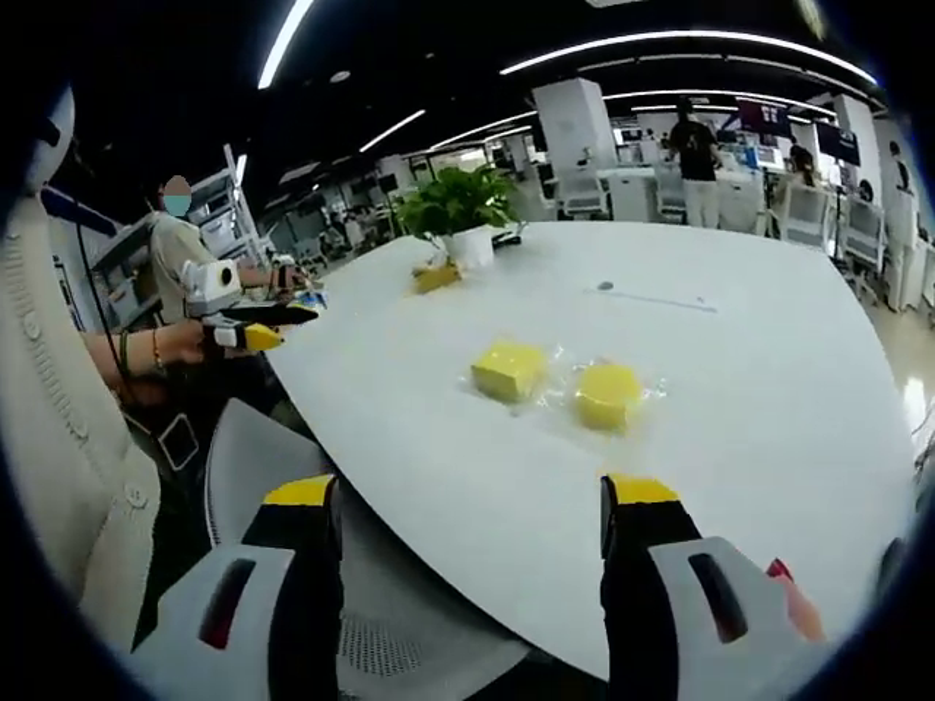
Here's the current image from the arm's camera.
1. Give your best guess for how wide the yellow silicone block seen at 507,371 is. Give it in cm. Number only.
9.7
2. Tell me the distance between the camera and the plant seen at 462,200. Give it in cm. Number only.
80.9
